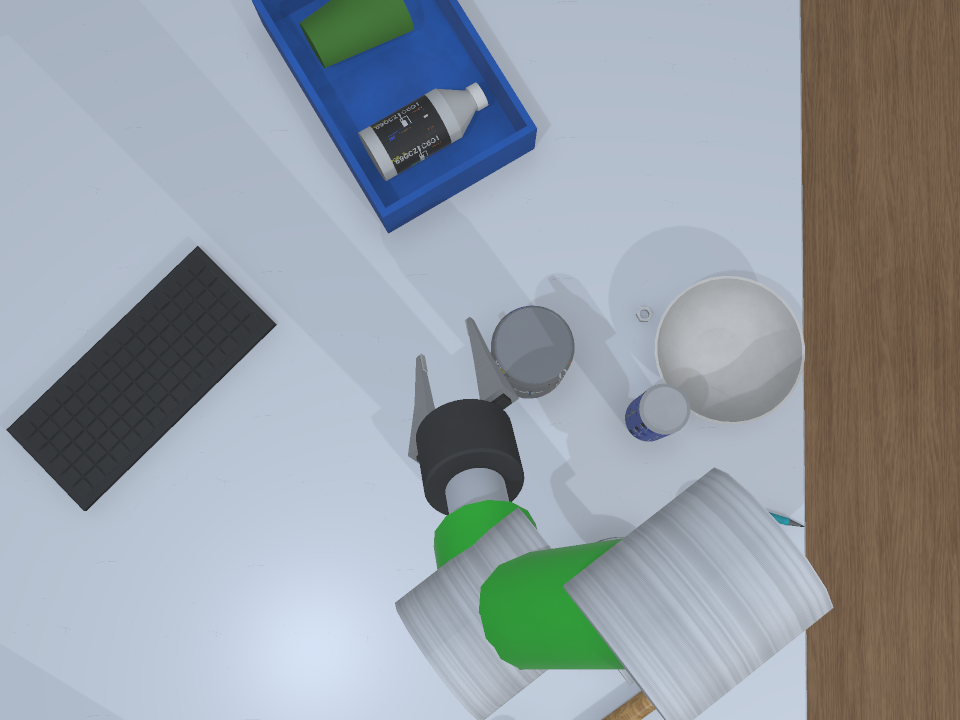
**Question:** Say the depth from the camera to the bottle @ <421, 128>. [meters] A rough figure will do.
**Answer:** approx. 1.3 m

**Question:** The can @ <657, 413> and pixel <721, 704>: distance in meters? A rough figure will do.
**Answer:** approx. 0.4 m

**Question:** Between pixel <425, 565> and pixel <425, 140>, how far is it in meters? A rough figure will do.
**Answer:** approx. 0.5 m

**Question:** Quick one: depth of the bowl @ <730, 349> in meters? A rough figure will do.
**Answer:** approx. 1.4 m

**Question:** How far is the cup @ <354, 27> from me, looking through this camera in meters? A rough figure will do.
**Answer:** approx. 1.3 m

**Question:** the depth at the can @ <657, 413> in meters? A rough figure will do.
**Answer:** approx. 1.2 m

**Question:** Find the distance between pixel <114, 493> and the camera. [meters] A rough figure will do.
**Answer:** approx. 1.3 m

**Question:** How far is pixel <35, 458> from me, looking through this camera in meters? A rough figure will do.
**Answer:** approx. 1.3 m

